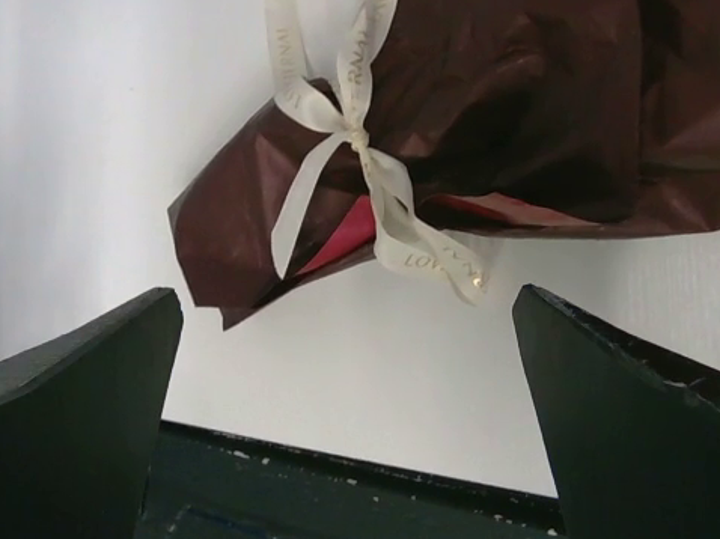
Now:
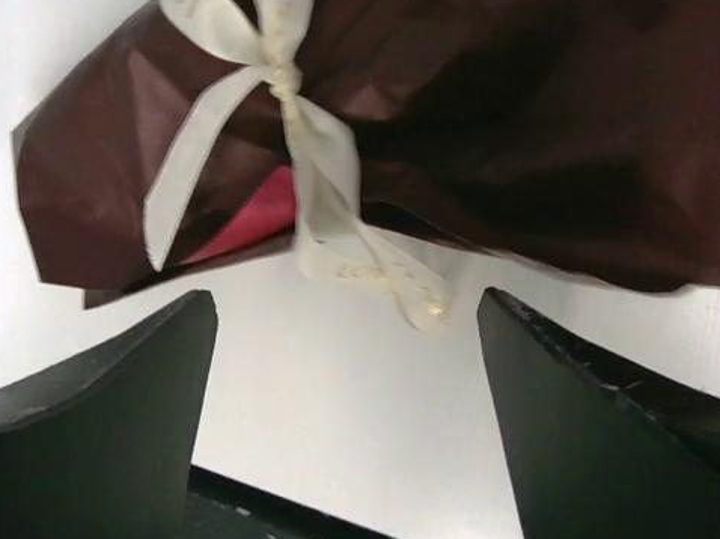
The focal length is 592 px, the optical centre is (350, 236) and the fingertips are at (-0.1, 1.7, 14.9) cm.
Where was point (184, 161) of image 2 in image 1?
[297, 200]
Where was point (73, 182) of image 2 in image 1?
[215, 235]
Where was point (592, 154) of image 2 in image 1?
[558, 154]
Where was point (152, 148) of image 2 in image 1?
[271, 201]
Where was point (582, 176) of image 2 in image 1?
[555, 170]
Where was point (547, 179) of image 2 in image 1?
[535, 176]
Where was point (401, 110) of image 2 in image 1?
[436, 147]
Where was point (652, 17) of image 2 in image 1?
[577, 66]
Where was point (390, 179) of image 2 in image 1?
[433, 191]
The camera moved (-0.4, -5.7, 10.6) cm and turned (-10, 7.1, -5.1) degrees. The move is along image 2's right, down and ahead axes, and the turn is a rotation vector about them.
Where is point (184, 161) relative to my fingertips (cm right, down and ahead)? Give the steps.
Same point in image 1: (297, 200)
Lens distortion: small
With the camera's turn undone = (297, 200) rotated by (10, -7.1, 5.1) degrees = (228, 84)
Shift in y = 84 − 161 = -77 px
Pixels from centre = 84 − 236 = -152 px
Depth = (focal length × move down − pixels from centre × move ahead) ÷ shift = (592 × (-5.7) − (-152) × 10.6) ÷ (-77) = (-3374.4 − (-1611.2)) ÷ (-77) = -1763.2 ÷ (-77) = 22.9 cm
Right of the camera = (x − centre x) × depth ÷ focal length = (184 − 350) × 22.9 ÷ 592 = -6.4 cm
Down from the camera = (y − centre y) × depth ÷ focal length = (161 − 236) × 22.9 ÷ 592 = -2.9 cm
From the fingertips = (right, down, depth) − fingertips = (-6.4, -2.9, 22.9) − (-0.1, 1.7, 14.9) = (-6.3, -4.6, 8.0) cm
Between the fingers? no
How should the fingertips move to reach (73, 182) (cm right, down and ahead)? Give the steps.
Same point in image 1: (215, 235)
Lens distortion: small
With the camera's turn undone = (215, 235) rotated by (10, -7.1, 5.1) degrees = (137, 112)
Shift in y = 112 − 182 = -70 px
Pixels from centre = 112 − 236 = -124 px
Depth = (focal length × move down − pixels from centre × move ahead) ÷ shift = (592 × (-5.7) − (-124) × 10.6) ÷ (-70) = (-3374.4 − (-1314.4)) ÷ (-70) = -2060 ÷ (-70) = 29.4 cm
Right of the camera = (x − centre x) × depth ÷ focal length = (73 − 350) × 29.4 ÷ 592 = -13.8 cm
Down from the camera = (y − centre y) × depth ÷ focal length = (182 − 236) × 29.4 ÷ 592 = -2.7 cm
From the fingertips = (right, down, depth) − fingertips = (-13.8, -2.7, 29.4) − (-0.1, 1.7, 14.9) = (-13.7, -4.4, 14.5) cm
Between the fingers? no
